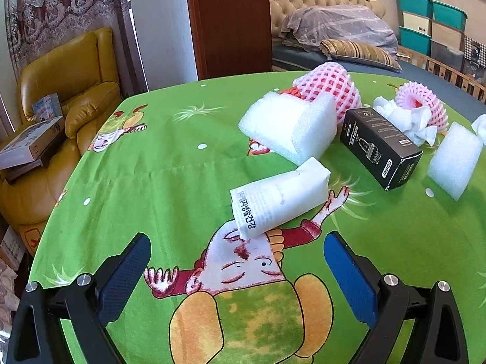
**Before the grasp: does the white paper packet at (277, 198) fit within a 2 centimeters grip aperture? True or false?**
false

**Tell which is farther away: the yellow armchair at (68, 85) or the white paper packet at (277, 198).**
yellow armchair

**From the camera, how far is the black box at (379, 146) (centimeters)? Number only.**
16.3

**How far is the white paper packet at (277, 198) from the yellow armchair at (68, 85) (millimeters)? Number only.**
1531

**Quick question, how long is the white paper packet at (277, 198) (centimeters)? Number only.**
7.1

